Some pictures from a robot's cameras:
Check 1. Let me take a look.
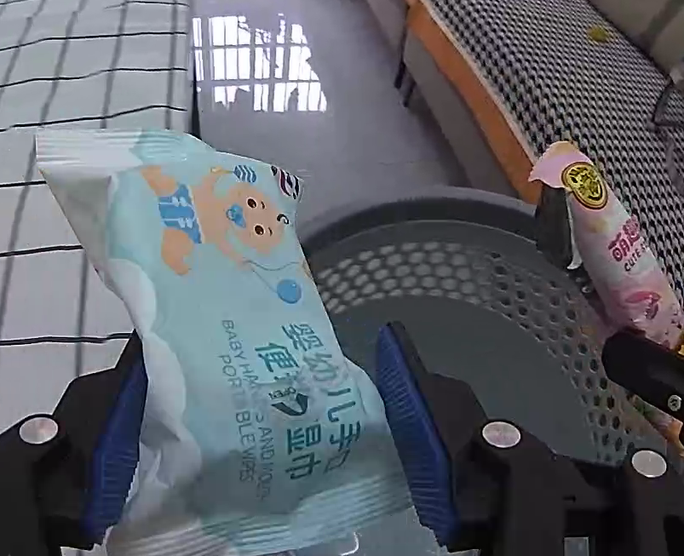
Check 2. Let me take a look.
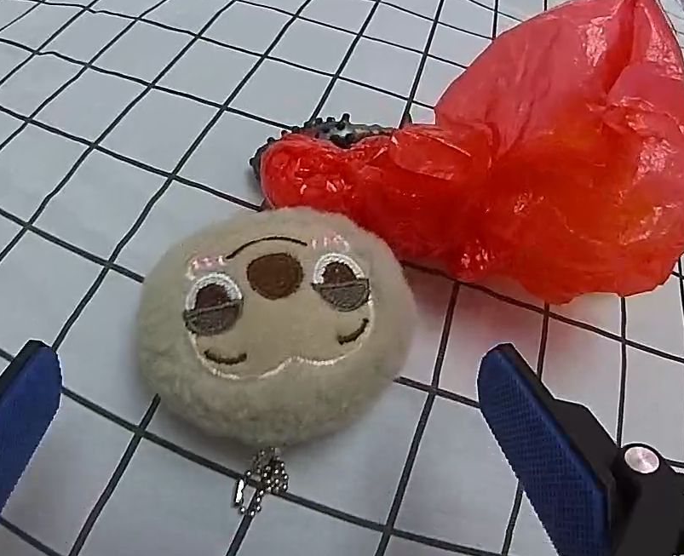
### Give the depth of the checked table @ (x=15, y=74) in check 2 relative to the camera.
About 8 inches.

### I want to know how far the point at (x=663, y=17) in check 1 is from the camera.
The depth is 39 inches.

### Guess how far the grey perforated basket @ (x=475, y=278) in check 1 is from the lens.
Depth: 14 inches.

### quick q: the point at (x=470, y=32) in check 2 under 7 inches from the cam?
nope

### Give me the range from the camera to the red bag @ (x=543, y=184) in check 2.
6 inches, roughly.

